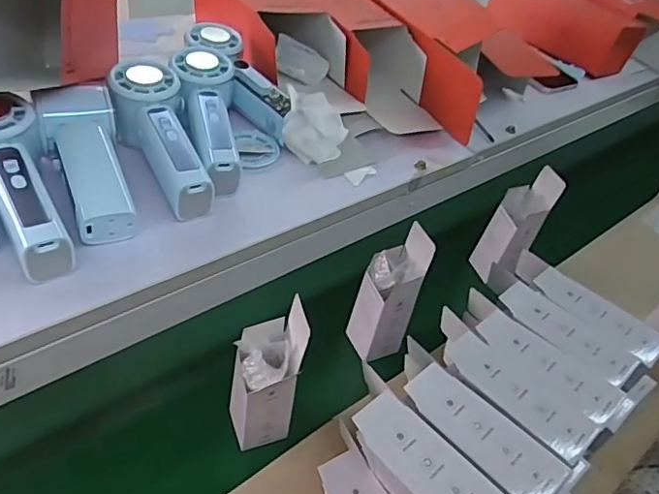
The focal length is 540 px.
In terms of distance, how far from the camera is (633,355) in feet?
2.415

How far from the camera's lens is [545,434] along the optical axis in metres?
0.631

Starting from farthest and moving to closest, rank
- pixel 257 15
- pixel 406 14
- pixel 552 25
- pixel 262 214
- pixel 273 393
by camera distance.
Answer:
pixel 552 25 > pixel 273 393 > pixel 406 14 > pixel 257 15 > pixel 262 214

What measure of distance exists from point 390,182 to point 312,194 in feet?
0.256

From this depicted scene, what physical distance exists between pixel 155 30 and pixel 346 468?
1.984ft

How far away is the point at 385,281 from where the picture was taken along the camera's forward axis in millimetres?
845

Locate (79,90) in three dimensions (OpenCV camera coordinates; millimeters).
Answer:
(-200, -125, 436)

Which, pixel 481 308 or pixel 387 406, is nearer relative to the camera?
pixel 387 406

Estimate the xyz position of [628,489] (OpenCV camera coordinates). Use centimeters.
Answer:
(63.4, 51.5, 115.4)

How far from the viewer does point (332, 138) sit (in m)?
0.527

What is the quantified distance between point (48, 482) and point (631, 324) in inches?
37.37

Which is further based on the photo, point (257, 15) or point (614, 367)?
point (614, 367)

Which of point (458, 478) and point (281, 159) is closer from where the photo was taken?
point (281, 159)

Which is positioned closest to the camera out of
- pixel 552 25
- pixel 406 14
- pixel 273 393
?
pixel 406 14

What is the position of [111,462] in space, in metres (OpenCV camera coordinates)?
(-0.379, 0.375, 0.946)

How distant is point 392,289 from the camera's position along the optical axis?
84.7cm

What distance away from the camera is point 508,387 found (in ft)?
2.196

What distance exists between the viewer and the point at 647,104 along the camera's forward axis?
2.961 feet

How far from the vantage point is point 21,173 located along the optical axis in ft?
1.215

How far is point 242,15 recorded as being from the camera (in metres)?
0.565

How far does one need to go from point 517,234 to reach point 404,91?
51.2 cm

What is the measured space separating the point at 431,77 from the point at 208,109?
0.253 m

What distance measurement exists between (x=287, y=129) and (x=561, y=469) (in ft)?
1.531
